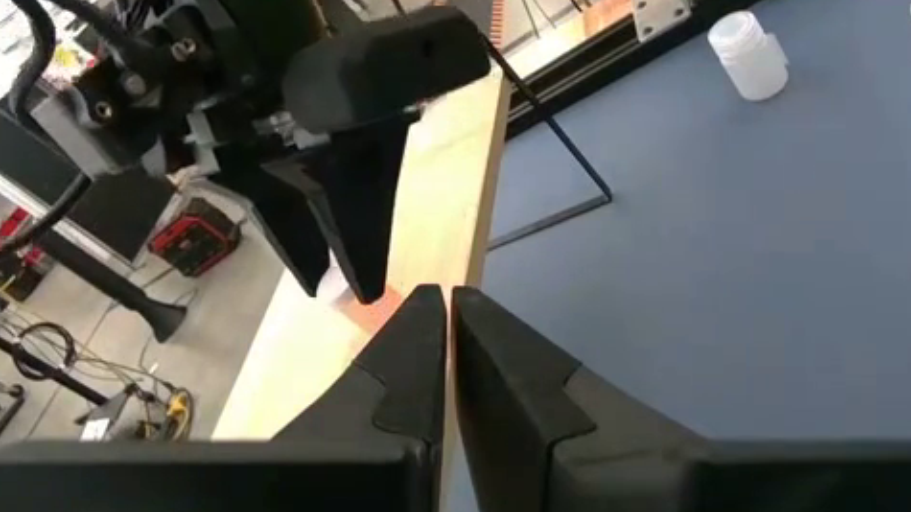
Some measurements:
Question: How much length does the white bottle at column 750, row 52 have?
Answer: Somewhere around 0.067 m.

